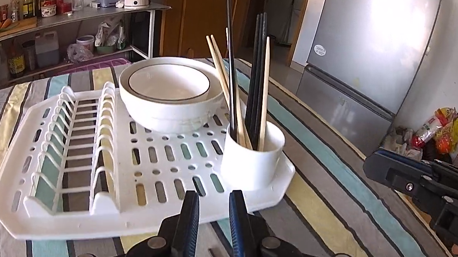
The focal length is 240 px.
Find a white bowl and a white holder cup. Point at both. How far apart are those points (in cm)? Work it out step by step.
White bowl: pixel (179, 116), depth ~ 28.5 cm
White holder cup: pixel (249, 170), depth ~ 25.5 cm
Difference in the image plane ~ 10.2 cm
Depth difference = 28.5 - 25.5 = 3.0 cm
Total distance = sqrt(difference in the image plane**2 + depth difference**2) = sqrt(10.2**2 + 3.0**2) = 10.6 cm
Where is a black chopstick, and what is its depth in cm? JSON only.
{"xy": [232, 73], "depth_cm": 26.2}
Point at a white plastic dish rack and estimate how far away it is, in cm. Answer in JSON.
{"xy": [60, 185], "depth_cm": 23.4}
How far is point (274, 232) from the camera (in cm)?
24.4
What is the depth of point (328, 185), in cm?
31.7
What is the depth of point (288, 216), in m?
0.265
